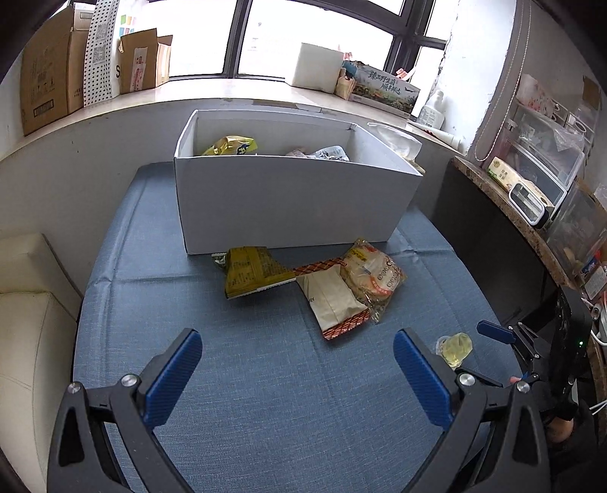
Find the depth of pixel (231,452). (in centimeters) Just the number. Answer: 13.1
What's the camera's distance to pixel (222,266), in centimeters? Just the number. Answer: 22.9
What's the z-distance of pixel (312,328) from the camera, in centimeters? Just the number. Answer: 22.3
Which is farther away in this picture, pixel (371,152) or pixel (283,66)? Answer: pixel (283,66)
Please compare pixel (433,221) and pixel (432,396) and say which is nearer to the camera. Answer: pixel (432,396)
